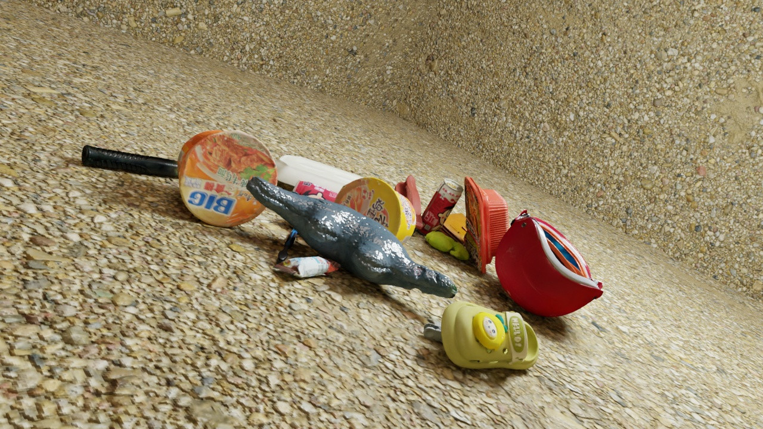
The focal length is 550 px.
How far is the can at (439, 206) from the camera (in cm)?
123.7
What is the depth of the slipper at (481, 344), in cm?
75.2
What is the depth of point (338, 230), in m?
0.82
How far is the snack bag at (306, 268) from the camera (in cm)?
80.6
